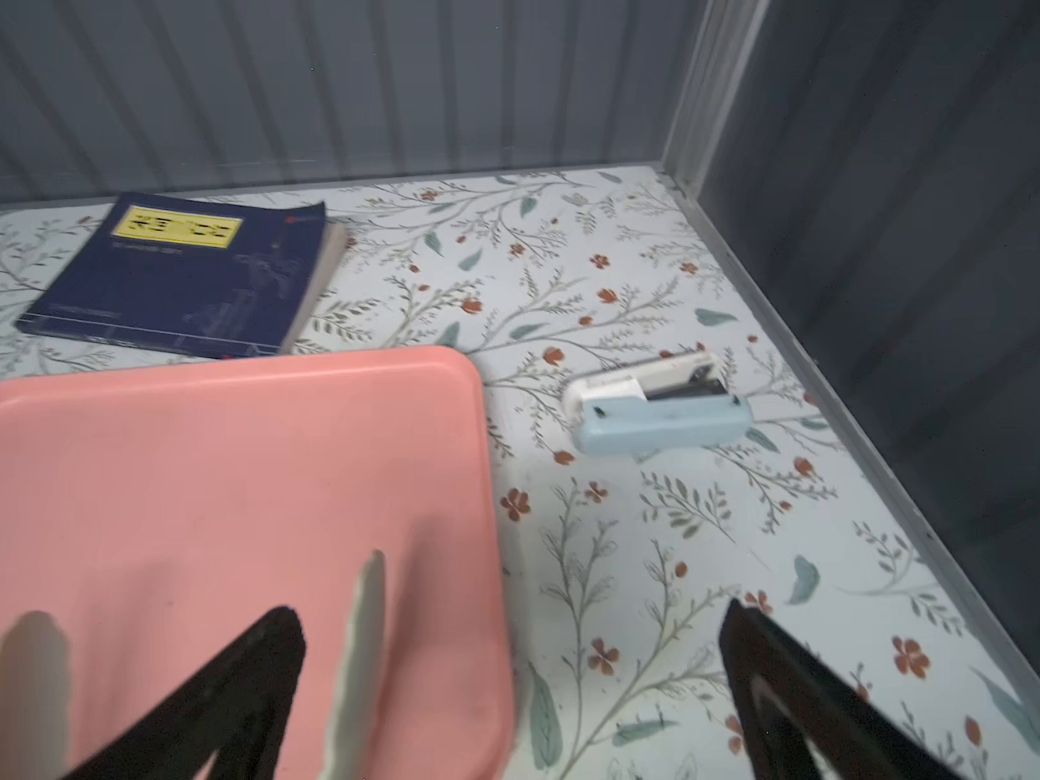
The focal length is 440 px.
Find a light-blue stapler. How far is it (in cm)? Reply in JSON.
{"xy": [657, 404], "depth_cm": 24.7}
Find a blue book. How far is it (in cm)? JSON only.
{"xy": [189, 277], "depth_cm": 31.4}
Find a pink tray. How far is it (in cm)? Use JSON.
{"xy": [155, 502], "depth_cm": 22.8}
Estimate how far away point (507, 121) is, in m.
0.437
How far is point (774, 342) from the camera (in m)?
0.320
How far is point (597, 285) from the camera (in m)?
0.346
